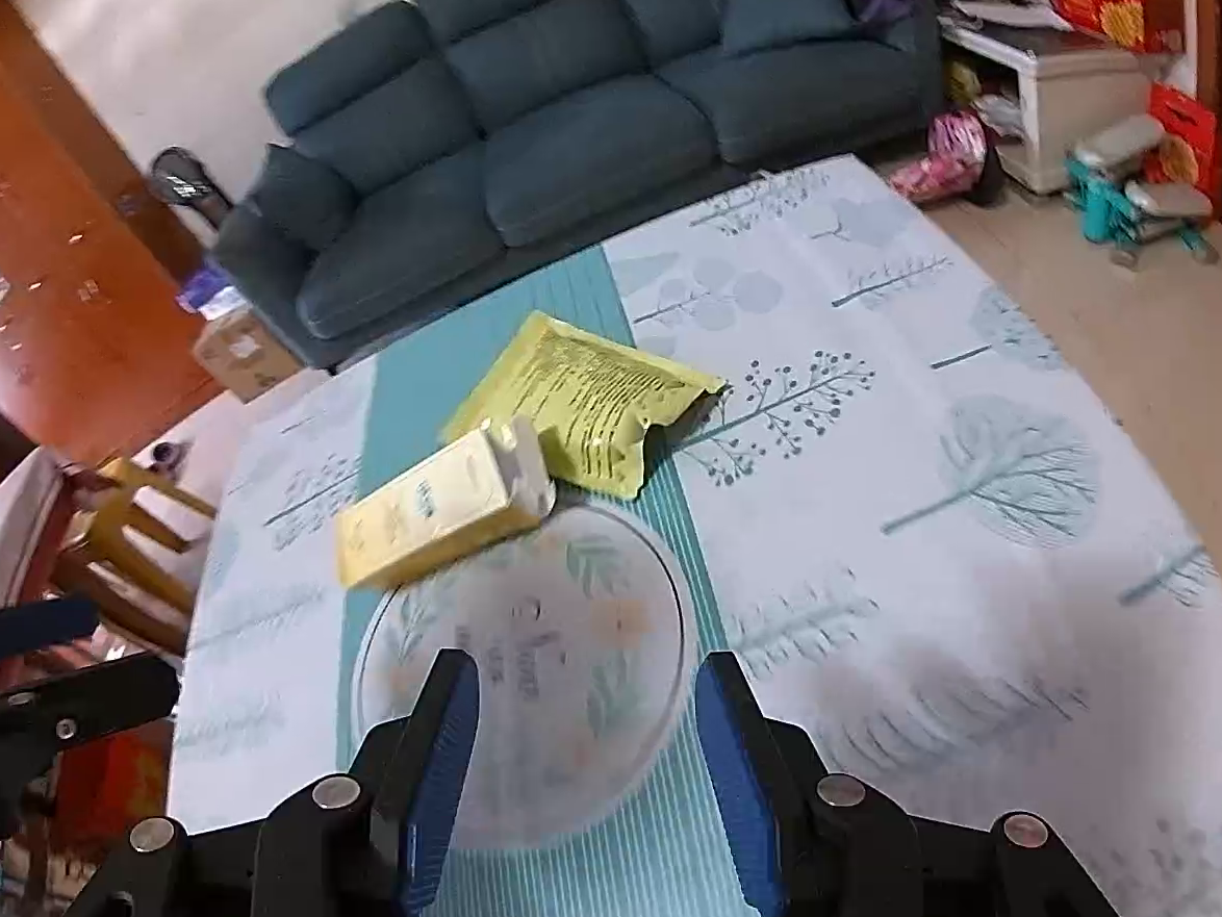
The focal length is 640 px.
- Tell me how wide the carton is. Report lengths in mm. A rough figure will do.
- Roughly 60 millimeters
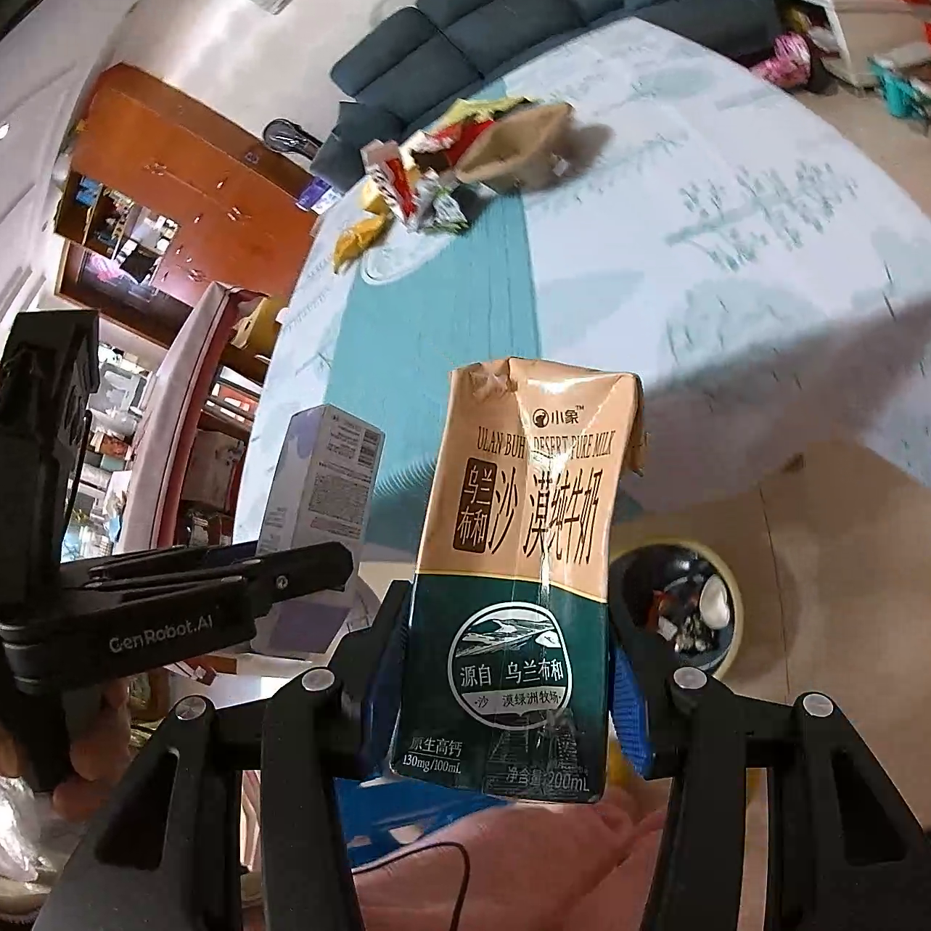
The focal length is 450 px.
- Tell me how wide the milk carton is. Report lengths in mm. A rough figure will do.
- Roughly 44 millimeters
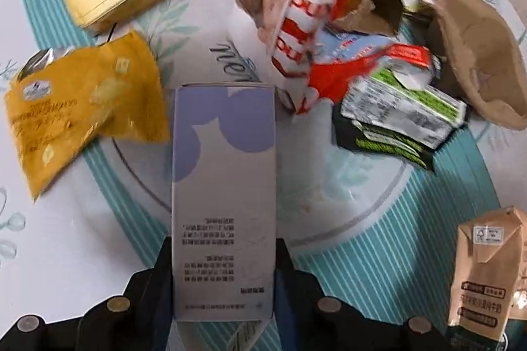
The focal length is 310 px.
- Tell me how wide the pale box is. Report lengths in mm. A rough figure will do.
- Roughly 37 millimeters
